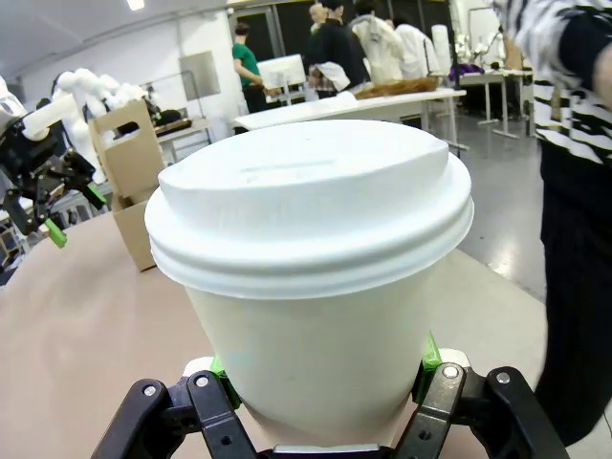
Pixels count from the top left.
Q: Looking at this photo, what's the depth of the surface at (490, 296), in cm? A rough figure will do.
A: The depth is 153 cm.
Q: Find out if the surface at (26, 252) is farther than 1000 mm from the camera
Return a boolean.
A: True
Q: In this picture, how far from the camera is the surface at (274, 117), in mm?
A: Somewhere near 1618 mm.
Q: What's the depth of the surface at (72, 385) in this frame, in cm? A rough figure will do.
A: I'd estimate 27 cm.
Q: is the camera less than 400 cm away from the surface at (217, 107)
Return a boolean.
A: False
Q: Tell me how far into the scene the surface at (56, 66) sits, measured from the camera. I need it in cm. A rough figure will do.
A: I'd say 424 cm.
